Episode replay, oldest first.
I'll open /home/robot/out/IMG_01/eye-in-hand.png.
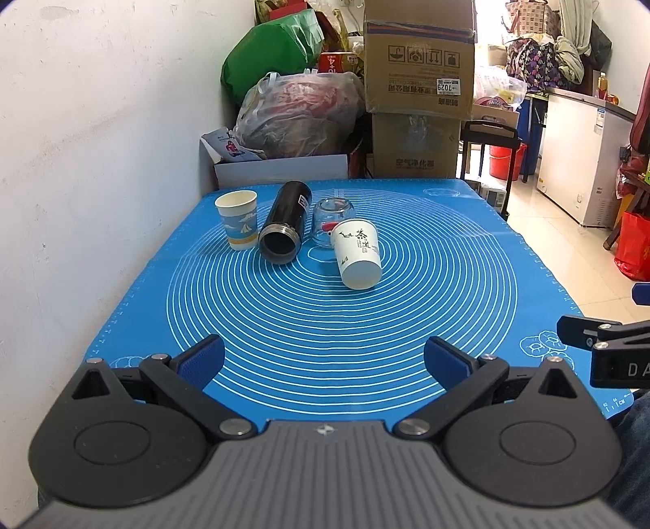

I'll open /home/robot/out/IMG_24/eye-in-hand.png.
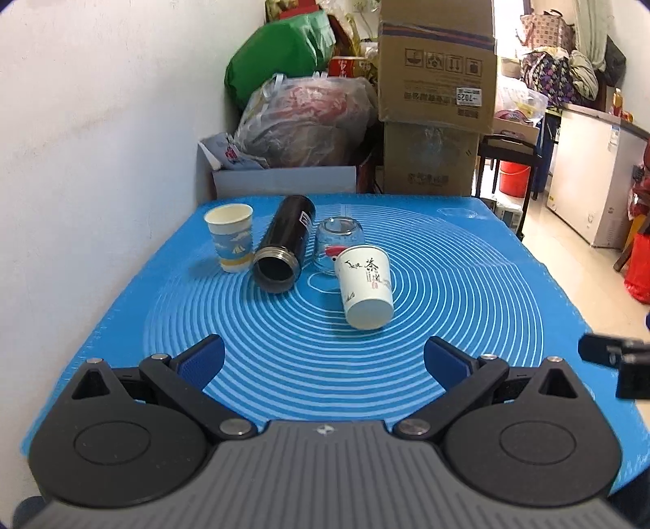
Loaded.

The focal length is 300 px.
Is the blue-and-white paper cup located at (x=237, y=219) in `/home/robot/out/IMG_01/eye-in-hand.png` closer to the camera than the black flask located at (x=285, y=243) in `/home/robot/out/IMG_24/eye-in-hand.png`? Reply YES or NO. NO.
